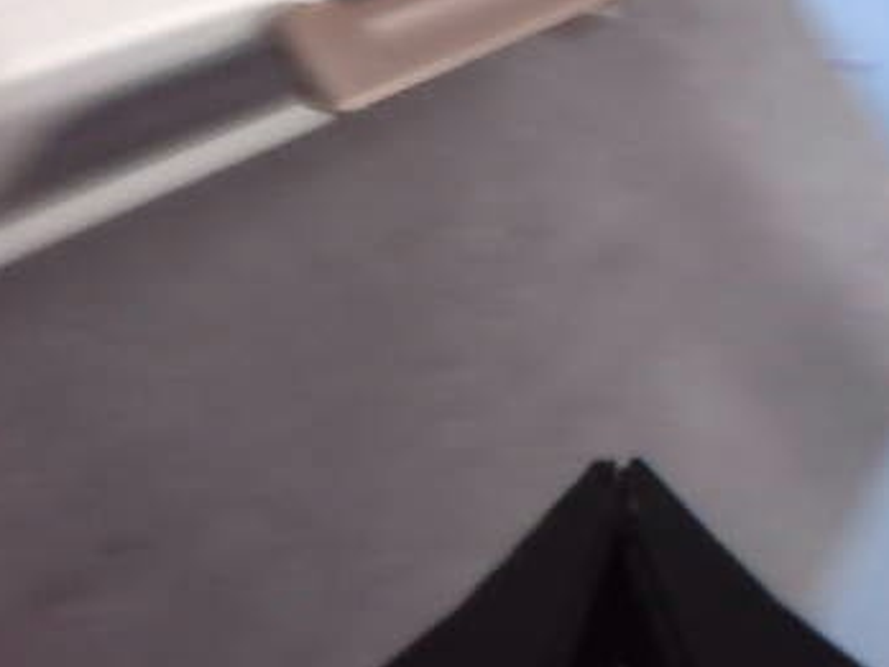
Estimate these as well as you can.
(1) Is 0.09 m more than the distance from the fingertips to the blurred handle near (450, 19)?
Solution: no
